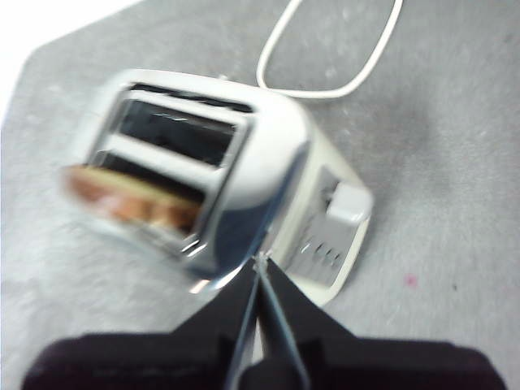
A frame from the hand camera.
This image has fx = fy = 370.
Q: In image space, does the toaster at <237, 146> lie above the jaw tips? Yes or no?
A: Yes.
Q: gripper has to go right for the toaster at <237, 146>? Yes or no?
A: No
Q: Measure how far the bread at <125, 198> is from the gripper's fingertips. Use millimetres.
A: roughly 140 millimetres
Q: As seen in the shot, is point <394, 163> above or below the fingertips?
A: Above.
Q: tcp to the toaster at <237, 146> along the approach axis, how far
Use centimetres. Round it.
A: 14 centimetres.
